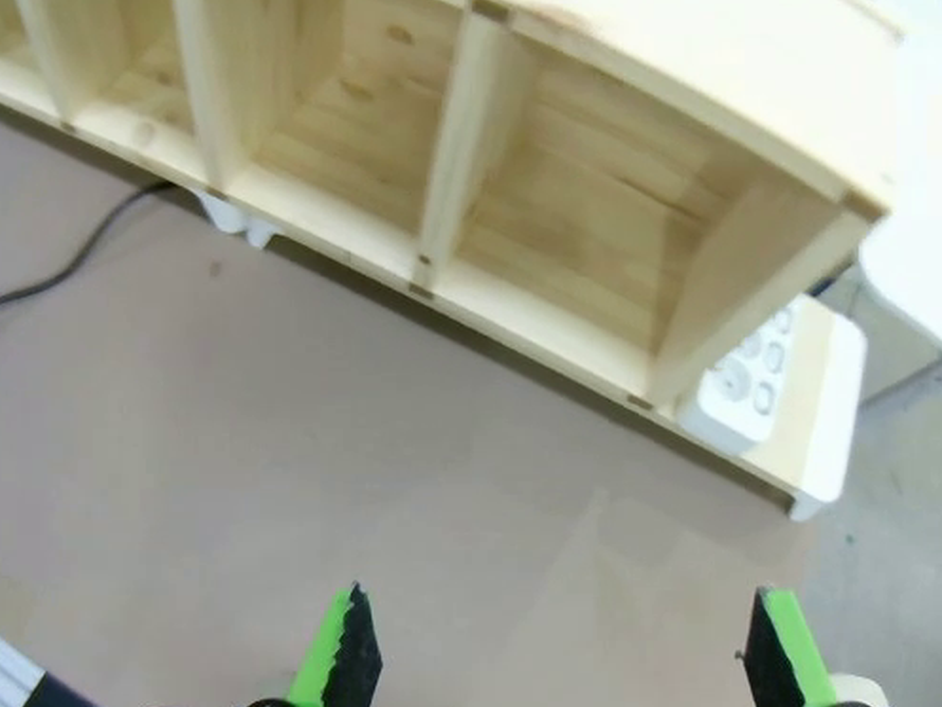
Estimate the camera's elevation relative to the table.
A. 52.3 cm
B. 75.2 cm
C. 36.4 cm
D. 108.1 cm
A. 52.3 cm
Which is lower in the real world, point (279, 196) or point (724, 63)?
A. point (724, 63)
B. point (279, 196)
B. point (279, 196)
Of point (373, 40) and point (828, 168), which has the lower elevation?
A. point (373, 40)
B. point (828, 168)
A. point (373, 40)
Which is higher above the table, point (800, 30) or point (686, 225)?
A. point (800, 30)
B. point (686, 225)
A. point (800, 30)
